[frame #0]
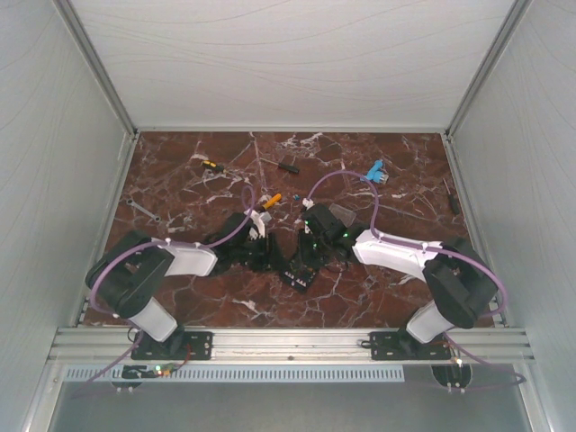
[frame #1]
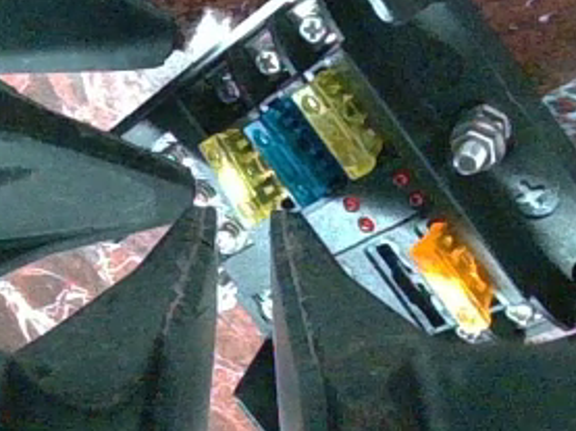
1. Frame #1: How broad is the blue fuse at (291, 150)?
0.4 inches
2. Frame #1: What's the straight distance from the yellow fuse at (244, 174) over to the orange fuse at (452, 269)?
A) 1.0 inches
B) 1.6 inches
B
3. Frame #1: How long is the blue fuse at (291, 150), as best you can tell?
0.8 inches
